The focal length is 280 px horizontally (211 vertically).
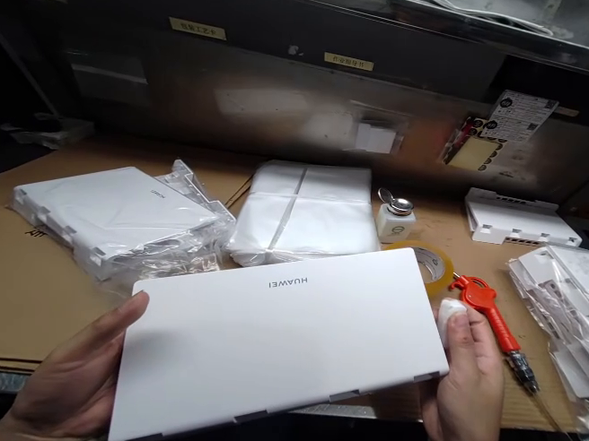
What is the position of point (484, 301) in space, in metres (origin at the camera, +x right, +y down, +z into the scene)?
(0.269, 0.160, 0.353)

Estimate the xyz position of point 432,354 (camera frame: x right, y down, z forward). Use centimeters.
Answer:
(10.6, 14.2, 20.6)

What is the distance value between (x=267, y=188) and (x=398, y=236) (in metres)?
0.256

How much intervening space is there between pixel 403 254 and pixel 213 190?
18.66 inches

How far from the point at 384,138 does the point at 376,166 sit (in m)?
0.088

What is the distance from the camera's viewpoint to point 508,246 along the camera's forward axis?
17.84 inches

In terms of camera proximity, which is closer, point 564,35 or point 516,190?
point 564,35

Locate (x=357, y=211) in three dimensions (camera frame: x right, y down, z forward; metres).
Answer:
(0.108, -0.020, 0.485)

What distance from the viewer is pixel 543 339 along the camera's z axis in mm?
319

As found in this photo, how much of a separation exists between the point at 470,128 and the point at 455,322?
17.73 inches

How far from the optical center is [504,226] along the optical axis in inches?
17.96

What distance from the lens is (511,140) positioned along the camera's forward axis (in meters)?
0.432

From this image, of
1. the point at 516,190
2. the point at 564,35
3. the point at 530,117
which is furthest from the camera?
the point at 516,190

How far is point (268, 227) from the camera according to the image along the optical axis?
0.455 meters

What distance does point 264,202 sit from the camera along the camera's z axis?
1.640 ft

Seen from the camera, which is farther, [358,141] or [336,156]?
[336,156]

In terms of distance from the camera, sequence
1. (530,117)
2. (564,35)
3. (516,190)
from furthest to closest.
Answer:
(516,190) > (530,117) > (564,35)

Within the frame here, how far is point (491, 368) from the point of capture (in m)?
0.193

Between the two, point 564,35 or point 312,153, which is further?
point 312,153

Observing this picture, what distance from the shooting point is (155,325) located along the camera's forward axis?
0.853 feet

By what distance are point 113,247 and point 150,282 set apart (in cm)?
17.3

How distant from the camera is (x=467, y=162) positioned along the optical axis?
0.501 meters

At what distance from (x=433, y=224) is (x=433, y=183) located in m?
0.131
